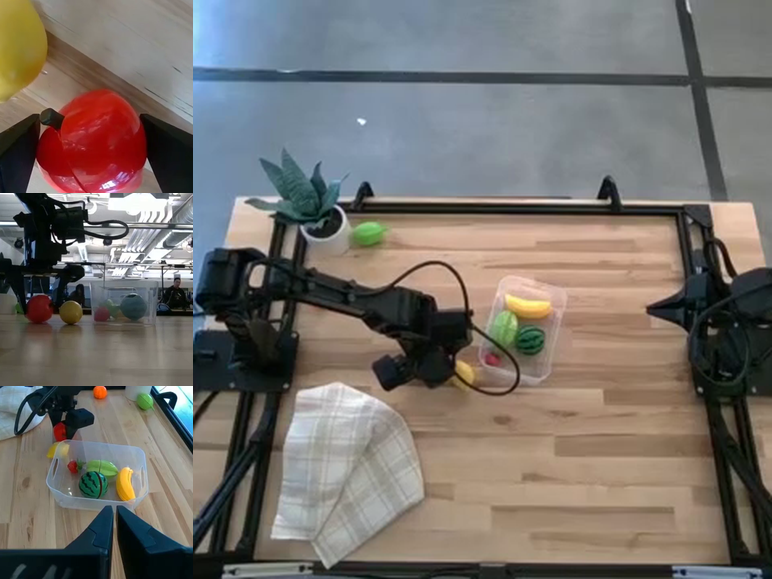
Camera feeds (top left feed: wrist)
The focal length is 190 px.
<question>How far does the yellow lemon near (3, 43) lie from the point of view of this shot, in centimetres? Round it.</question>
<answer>8 centimetres.</answer>
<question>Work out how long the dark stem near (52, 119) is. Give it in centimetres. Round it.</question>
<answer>1 centimetre.</answer>
